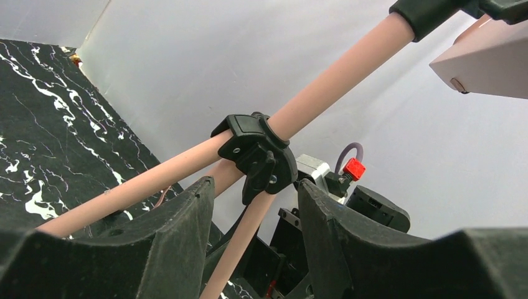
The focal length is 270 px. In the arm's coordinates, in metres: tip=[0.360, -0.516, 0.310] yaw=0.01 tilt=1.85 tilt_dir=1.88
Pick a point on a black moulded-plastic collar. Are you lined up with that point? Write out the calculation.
Black moulded-plastic collar: pixel (258, 152)
Spot straight below the gripper: below the picture
Offset right in the picture ≈ -0.006 m
Offset up in the picture ≈ 0.019 m
Picture right, in the arm's axes = (cos(yaw), sin(yaw)) = (cos(0.01), sin(0.01)) = (1.000, 0.010)
Picture up, in the arm's axes = (-sin(yaw), cos(yaw)) = (-0.010, 1.000)
Move = offset right × picture right + offset up × picture up = -0.006 × (1.000, 0.010) + 0.019 × (-0.010, 1.000) = (-0.006, 0.019) m
New position = tip + move = (0.360, -0.516) + (-0.006, 0.019) = (0.354, -0.497) m
Length of the move = √((-0.006)² + 0.019²) = 0.01992 m
Lined up (within 0.02 m)? 0.01992 < 0.02, so yes
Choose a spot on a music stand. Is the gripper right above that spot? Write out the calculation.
Music stand: pixel (336, 75)
Spot straight below the gripper: below the picture
Offset right in the picture ≈ -0.005 m
Offset up in the picture ≈ 0.036 m
Picture right, in the arm's axes = (cos(yaw), sin(yaw)) = (cos(0.01), sin(0.01)) = (1.000, 0.010)
Picture up, in the arm's axes = (-sin(yaw), cos(yaw)) = (-0.010, 1.000)
Move = offset right × picture right + offset up × picture up = -0.005 × (1.000, 0.010) + 0.036 × (-0.010, 1.000) = (-0.005, 0.036) m
New position = tip + move = (0.360, -0.516) + (-0.005, 0.036) = (0.355, -0.480) m
Length of the move = √((-0.005)² + 0.036²) = 0.036 m
Lined up (within 0.02 m)? 0.036 ≥ 0.02, so no
